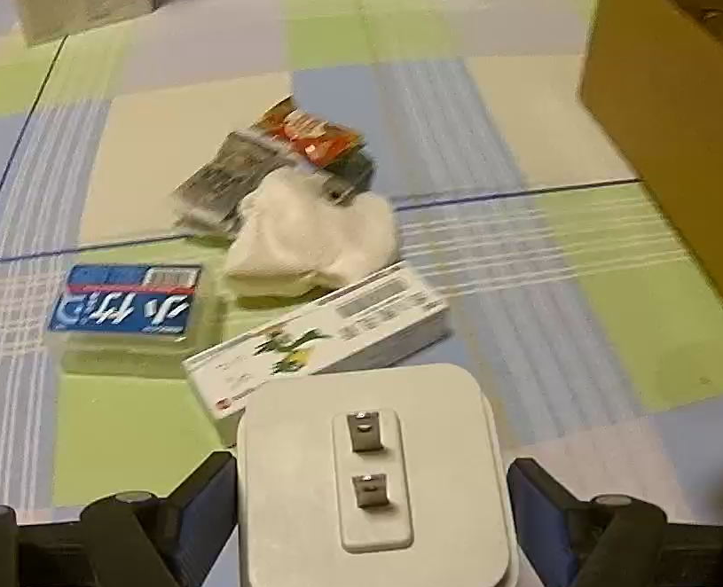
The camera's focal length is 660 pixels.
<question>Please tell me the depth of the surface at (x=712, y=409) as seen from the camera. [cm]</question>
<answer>31.9 centimeters</answer>
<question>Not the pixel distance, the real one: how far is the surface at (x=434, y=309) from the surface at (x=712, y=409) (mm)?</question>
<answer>163 millimeters</answer>
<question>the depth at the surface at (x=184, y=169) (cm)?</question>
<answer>44.5 centimeters</answer>
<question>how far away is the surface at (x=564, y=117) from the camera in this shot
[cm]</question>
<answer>49.3 centimeters</answer>
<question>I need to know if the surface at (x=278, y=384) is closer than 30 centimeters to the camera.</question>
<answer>yes</answer>
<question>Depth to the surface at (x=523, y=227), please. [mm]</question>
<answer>412 millimeters</answer>
